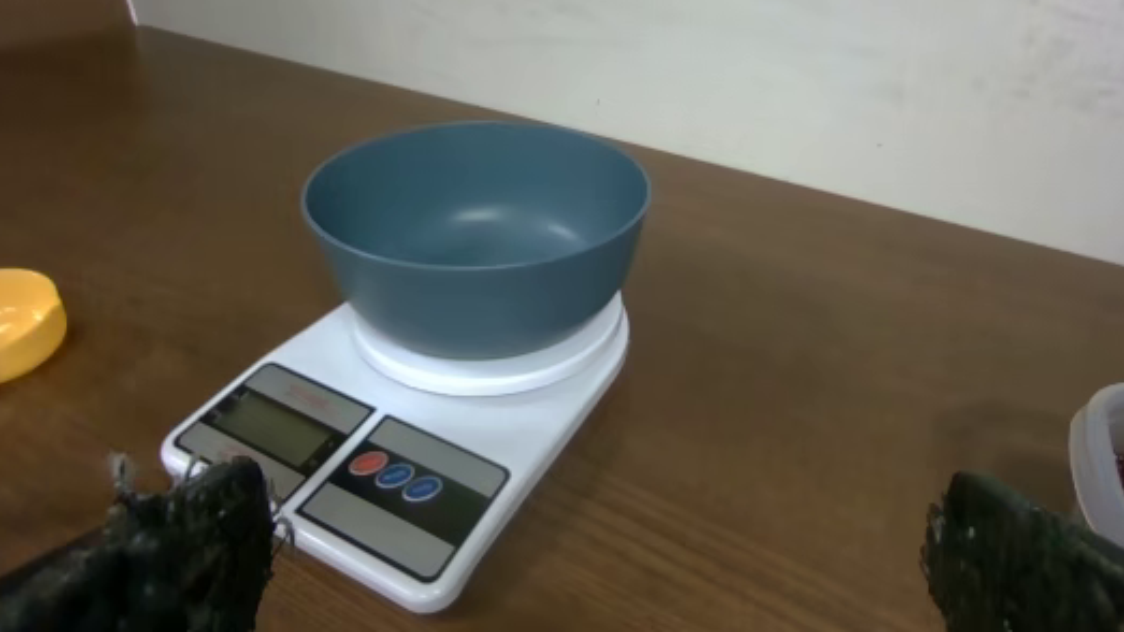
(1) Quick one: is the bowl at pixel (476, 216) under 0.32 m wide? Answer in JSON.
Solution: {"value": true}
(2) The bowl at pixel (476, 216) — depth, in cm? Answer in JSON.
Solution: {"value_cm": 42.4}
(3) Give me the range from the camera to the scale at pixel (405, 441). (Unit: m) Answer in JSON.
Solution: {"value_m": 0.304}
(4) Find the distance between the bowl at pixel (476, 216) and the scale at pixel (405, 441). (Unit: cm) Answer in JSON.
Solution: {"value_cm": 15.8}
